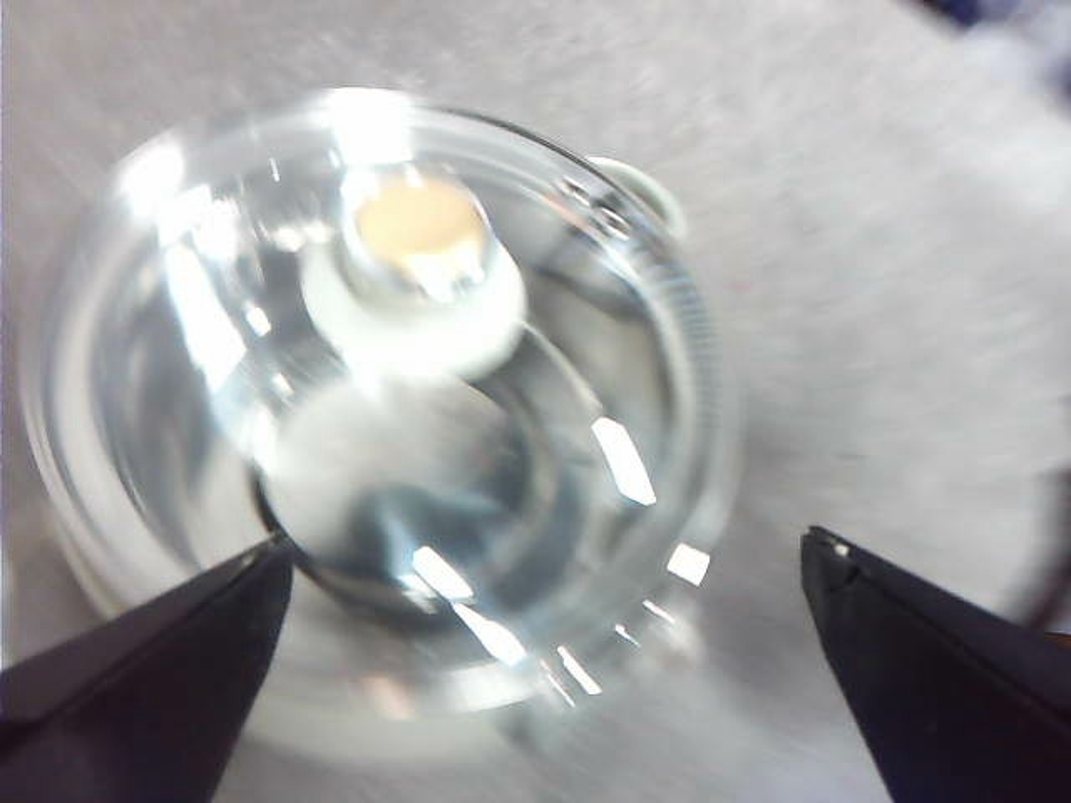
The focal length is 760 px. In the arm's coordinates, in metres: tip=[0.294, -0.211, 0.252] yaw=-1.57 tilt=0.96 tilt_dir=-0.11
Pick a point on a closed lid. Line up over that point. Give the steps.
Closed lid: pixel (553, 504)
Going straight down, the gripper lands at: (488, 703)
Error right in the image ≈ 0.035 m
Error up in the image ≈ 0.114 m
Image right, in the arm's axes = (cos(yaw), sin(yaw)) = (cos(-1.57), sin(-1.57)) = (0.001, -1.000)
Image up, in the arm's axes = (-sin(yaw), cos(yaw)) = (1.000, 0.001)
Move = error right × image right + error up × image up = 0.035 × (0.001, -1.000) + 0.114 × (1.000, 0.001) = (0.114, -0.035) m
Goal = tip + move = (0.294, -0.211) + (0.114, -0.035) = (0.408, -0.246) m
Distance to move = √(0.114² + (-0.035)²) = 0.119 m
Lined up to begin with (within 0.02 m)? 0.119 ≥ 0.02, so no
